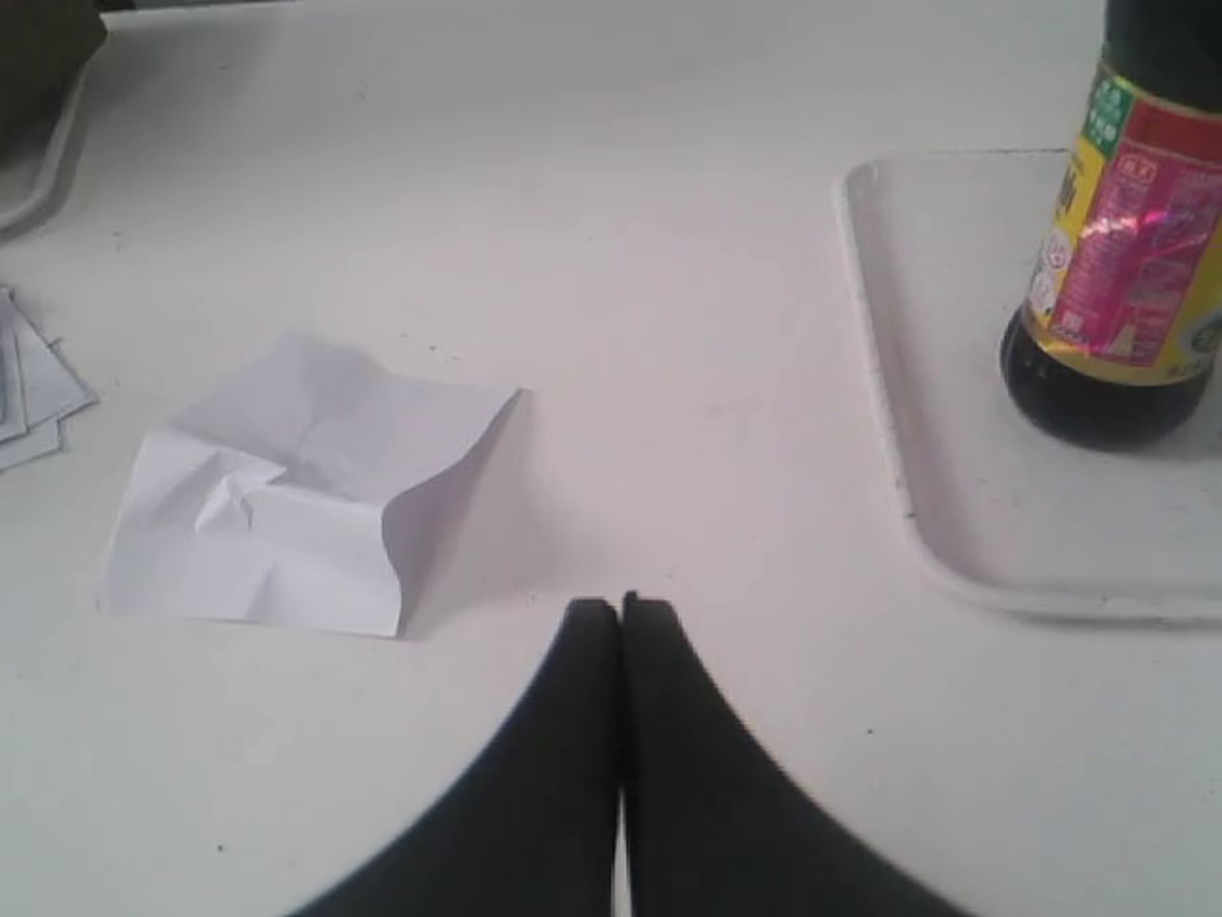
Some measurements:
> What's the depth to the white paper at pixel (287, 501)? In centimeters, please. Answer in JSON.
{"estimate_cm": 30.6}
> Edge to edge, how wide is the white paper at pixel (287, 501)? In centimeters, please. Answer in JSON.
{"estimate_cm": 10.7}
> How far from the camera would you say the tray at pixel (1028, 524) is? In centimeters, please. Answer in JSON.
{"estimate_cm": 31.3}
